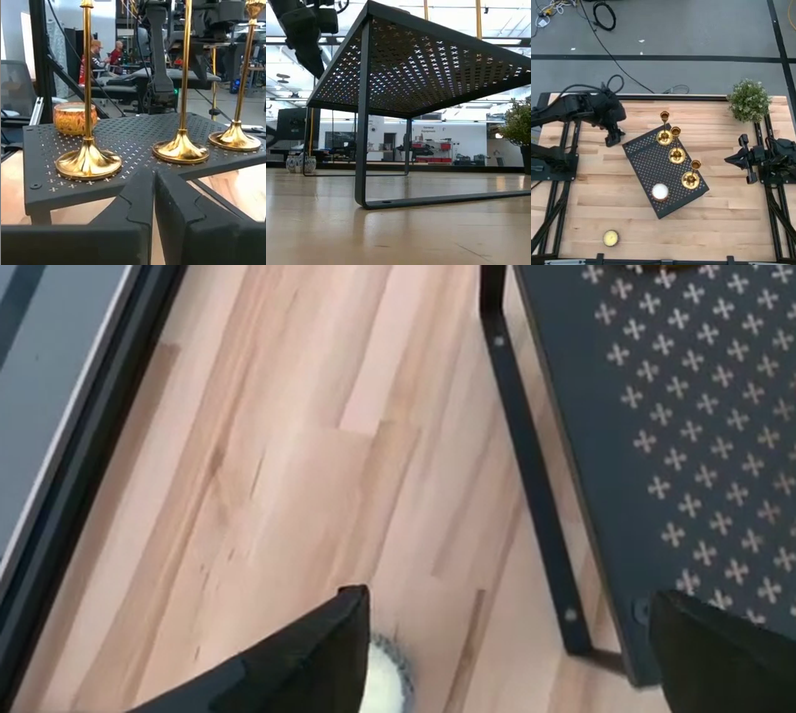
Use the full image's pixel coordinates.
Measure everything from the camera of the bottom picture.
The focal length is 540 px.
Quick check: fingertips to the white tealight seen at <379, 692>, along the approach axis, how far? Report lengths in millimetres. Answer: Around 126 millimetres to go.
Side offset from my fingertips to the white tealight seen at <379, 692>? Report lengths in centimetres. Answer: About 5 centimetres to the left, I think.
